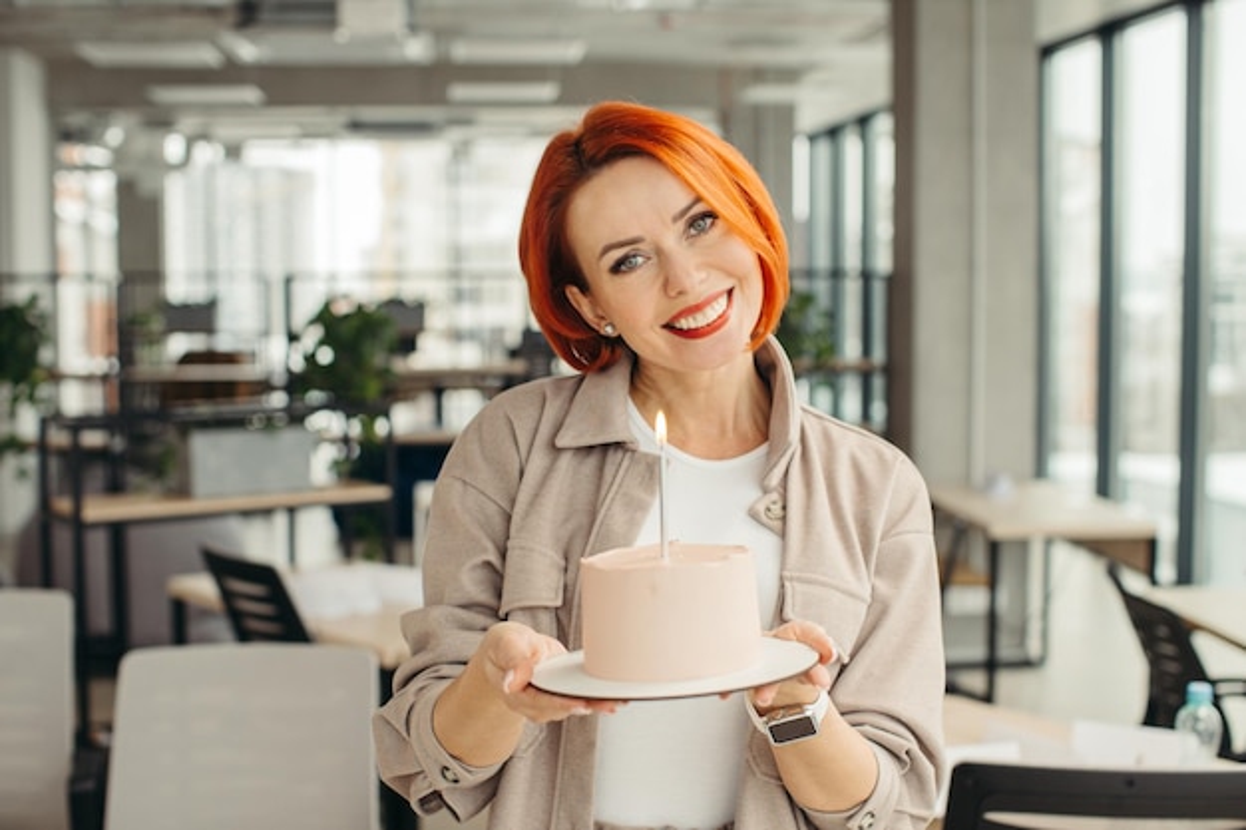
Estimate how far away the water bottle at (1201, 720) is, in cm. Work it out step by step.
Opposite edges: (1207, 682), (1207, 756)
Physical size ≈ 12.8 cm
Apparent size = 756 − 682 = 74 px
Focal length ≈ 1610 px
Distance = focal length × physical size / apparent size = 1610 × 12.8 / 74 = 278.5 cm
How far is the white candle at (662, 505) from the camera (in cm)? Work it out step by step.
Opposite edges: (660, 410), (663, 560)
Physical size ≈ 10.7 cm
Apparent size = √((663 − 660)² + (560 − 410)²) = 150 px
Distance = focal length × physical size / apparent size = 1610 × 10.7 / 150 = 114.8 cm
